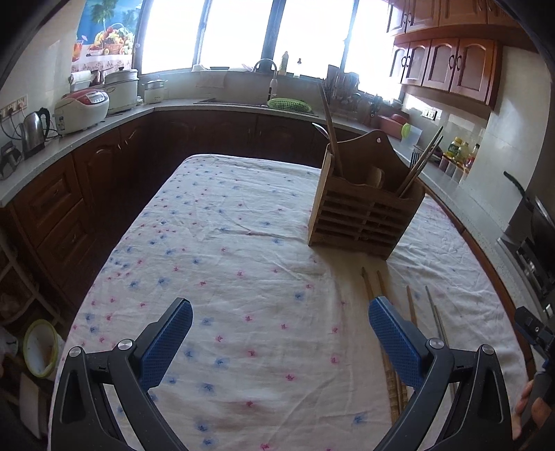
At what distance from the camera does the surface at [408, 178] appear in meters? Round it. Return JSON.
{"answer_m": 0.27}

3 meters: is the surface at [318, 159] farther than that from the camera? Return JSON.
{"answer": false}

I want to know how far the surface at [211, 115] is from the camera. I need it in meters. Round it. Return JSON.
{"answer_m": 1.09}

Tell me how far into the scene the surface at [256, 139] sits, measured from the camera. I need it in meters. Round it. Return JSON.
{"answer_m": 1.20}

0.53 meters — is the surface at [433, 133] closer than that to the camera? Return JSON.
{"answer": false}

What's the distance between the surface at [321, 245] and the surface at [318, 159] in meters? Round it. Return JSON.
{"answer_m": 1.11}

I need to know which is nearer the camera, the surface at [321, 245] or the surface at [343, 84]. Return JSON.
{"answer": "surface at [321, 245]"}

